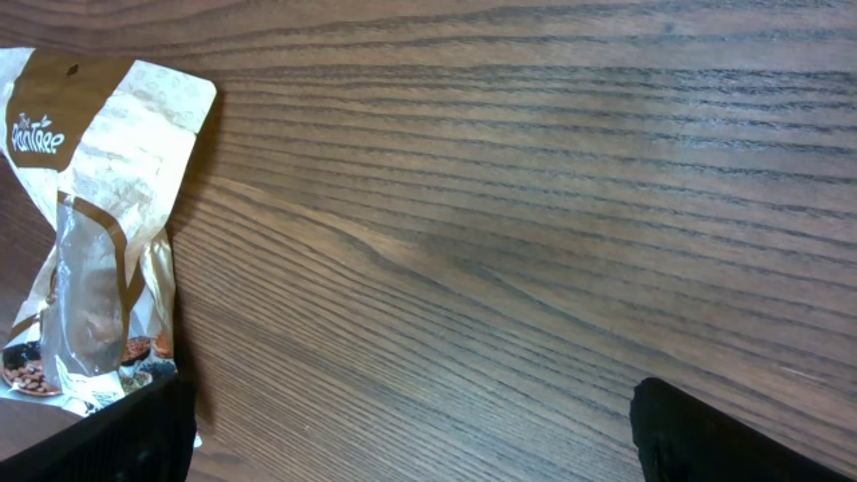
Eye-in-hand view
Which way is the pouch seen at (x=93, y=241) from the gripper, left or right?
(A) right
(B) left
(B) left
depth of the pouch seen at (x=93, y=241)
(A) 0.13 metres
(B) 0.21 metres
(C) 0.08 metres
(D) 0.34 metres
(B) 0.21 metres
